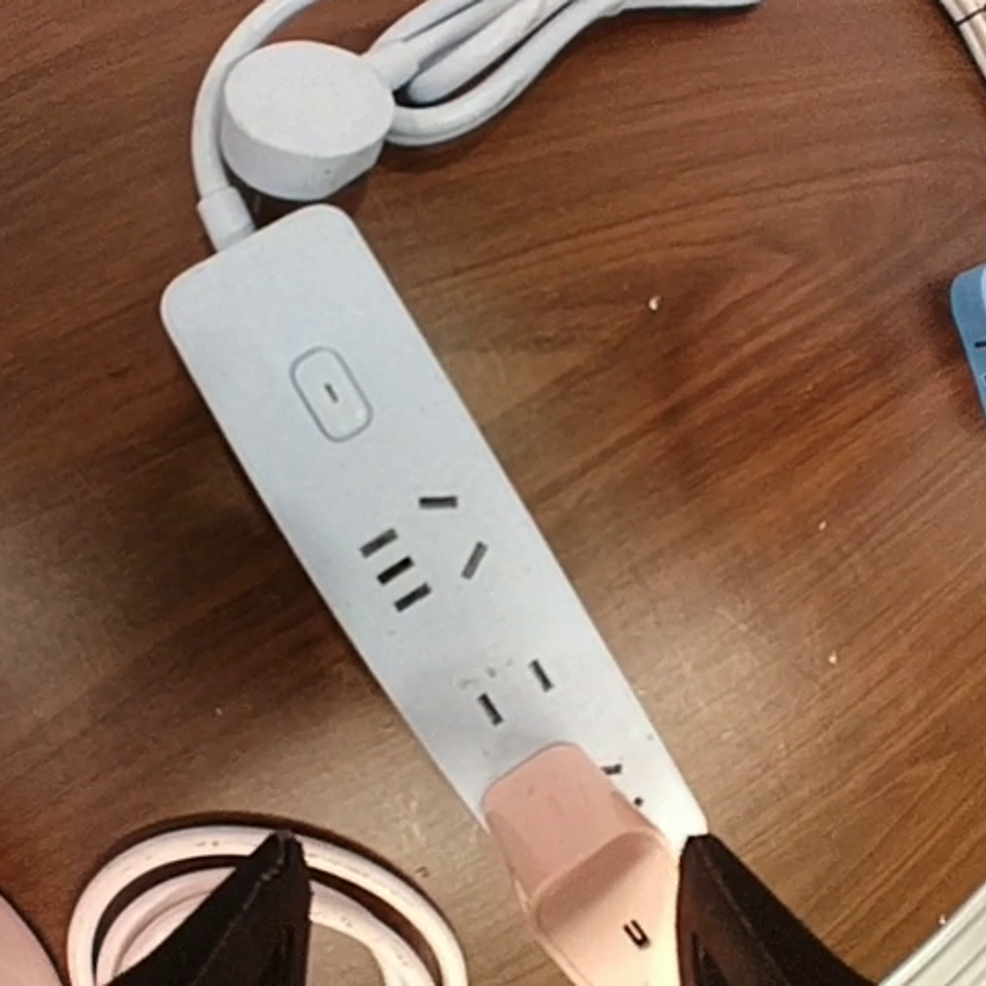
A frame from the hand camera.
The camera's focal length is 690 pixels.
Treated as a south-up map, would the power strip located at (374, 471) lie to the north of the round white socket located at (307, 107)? yes
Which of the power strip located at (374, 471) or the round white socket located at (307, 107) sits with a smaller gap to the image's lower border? the power strip
